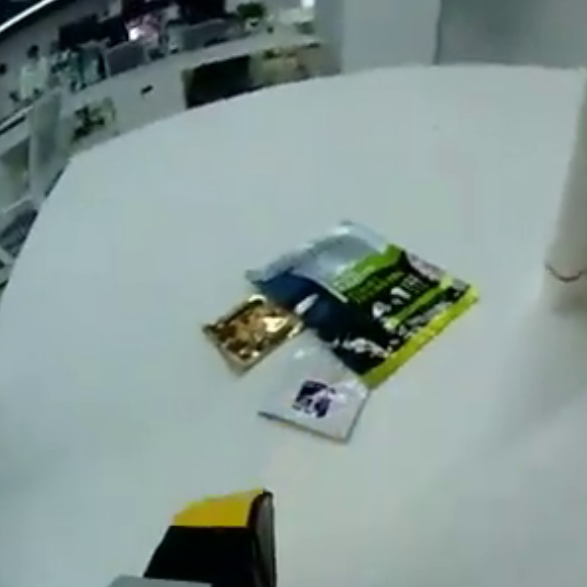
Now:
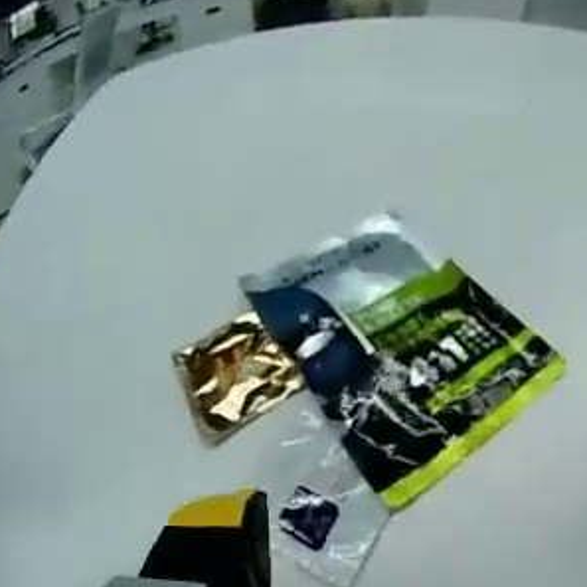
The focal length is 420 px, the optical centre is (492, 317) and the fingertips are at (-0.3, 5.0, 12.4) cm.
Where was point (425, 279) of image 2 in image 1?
[375, 257]
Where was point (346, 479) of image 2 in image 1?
[338, 374]
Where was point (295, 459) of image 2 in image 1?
[302, 368]
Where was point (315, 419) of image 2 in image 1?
[313, 345]
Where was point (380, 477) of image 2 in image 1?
[361, 368]
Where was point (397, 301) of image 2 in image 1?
[358, 272]
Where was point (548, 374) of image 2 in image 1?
[467, 299]
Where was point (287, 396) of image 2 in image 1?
[292, 335]
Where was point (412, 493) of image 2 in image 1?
[383, 374]
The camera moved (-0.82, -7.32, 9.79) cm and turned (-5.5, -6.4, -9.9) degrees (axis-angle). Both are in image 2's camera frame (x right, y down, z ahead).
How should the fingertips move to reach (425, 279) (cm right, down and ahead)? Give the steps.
Same point in image 1: (375, 257)
Lens distortion: small
Without the rotation = (375, 257) rotated by (5.5, 6.4, 9.9) degrees = (438, 202)
Parallax in y = 202 − 279 = -77 px
Pixels from centre = 202 − 317 = -115 px
Depth = (focal length × move down − pixels from centre × move ahead) / parallax = (420 × (-7.32) − (-115) × 9.79) / (-77) = (-3074.4 − (-1125.85)) / (-77) = -1948.55 / (-77) = 25.3 cm
Right of the camera = (x − centre x) × depth / focal length = (425 − 492) × 25.3 / 420 = -4.0 cm
Down from the camera = (y − centre y) × depth / focal length = (279 − 317) × 25.3 / 420 = -2.3 cm
From the fingertips = (right, down, depth) − fingertips = (-4.0, -2.3, 25.3) − (-0.3, 5.0, 12.4) = (-3.7, -7.3, 12.9) cm
Between the fingers? no
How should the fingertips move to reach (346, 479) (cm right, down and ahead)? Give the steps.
Same point in image 1: (338, 374)
Lens distortion: too large to triangulate
Estimated depth ≈ 16.4 cm
Right of the camera ≈ -6.3 cm
Down from the camera ≈ 7.0 cm
From the fingertips = (right, down, depth) − fingertips = (-6.3, 7.0, 16.4) − (-0.3, 5.0, 12.4) = (-6.0, 2.0, 4.0) cm
Between the fingers? no
